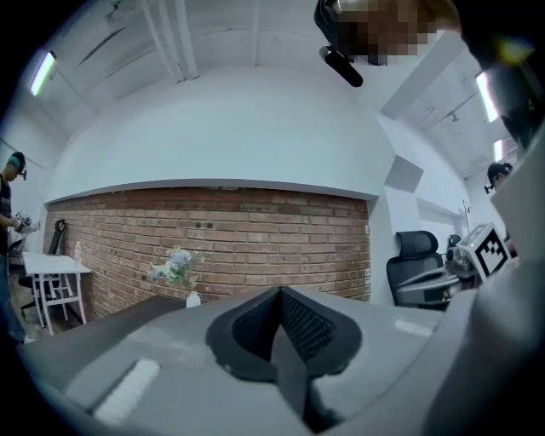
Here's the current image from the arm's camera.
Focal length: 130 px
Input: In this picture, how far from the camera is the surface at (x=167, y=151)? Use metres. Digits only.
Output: 0.603
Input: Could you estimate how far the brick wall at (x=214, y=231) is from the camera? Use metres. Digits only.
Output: 0.682
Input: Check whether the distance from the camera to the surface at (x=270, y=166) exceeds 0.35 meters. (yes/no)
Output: Yes.
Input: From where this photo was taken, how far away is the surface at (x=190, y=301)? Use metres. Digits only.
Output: 0.421
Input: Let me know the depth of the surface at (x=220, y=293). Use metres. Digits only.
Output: 0.615
